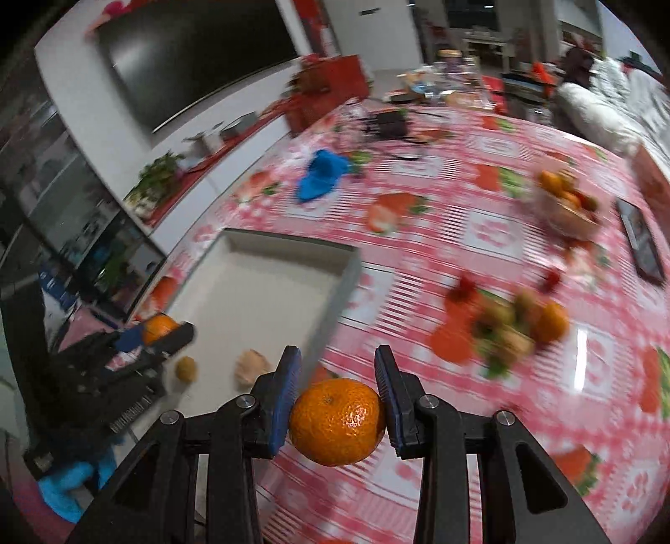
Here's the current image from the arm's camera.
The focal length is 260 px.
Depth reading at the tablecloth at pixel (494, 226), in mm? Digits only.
250
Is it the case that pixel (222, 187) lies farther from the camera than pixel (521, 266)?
Yes.
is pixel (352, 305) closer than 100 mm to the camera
No.
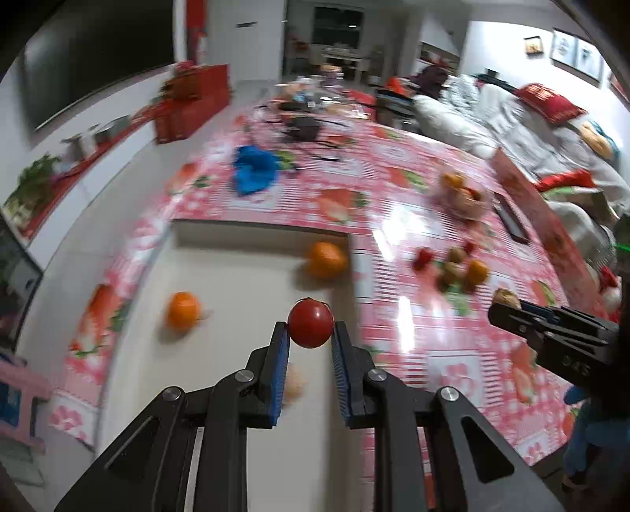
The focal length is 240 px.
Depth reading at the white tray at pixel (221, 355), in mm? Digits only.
190
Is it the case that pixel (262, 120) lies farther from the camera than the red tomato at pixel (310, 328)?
Yes.
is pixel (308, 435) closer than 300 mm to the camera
Yes.
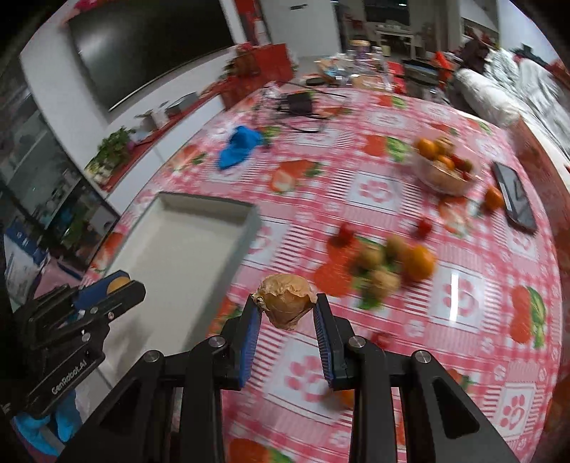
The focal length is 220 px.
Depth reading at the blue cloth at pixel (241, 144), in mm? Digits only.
384
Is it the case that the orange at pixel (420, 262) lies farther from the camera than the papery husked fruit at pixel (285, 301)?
Yes.
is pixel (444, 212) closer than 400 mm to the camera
Yes.
